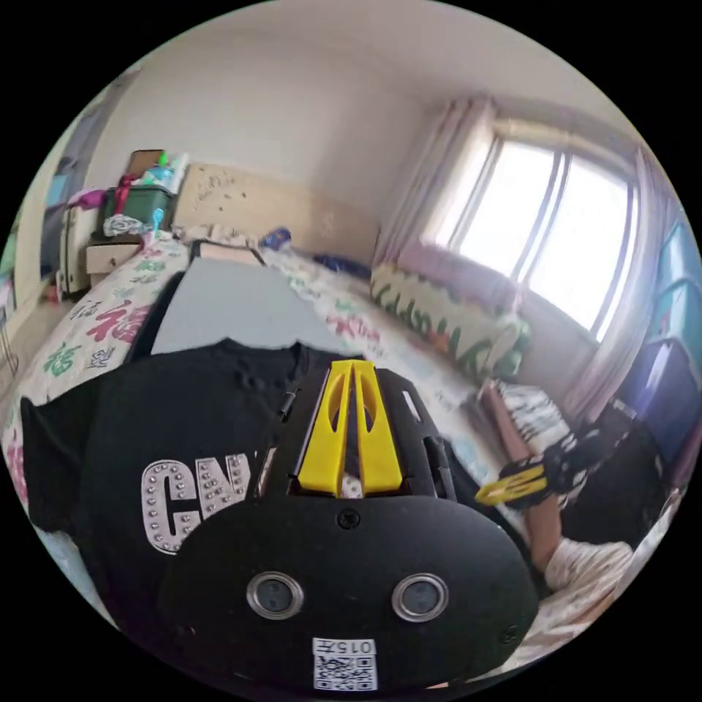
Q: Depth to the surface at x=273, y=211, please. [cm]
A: Around 167.9 cm.
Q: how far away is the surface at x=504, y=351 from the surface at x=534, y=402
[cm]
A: Straight line: 33.4 cm.
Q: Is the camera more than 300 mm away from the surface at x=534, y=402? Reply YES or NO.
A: YES
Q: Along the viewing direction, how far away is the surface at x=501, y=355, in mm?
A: Roughly 838 mm.
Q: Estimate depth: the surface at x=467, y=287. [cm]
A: Roughly 107.2 cm from the viewpoint.
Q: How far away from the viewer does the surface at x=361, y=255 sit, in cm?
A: About 251.9 cm.
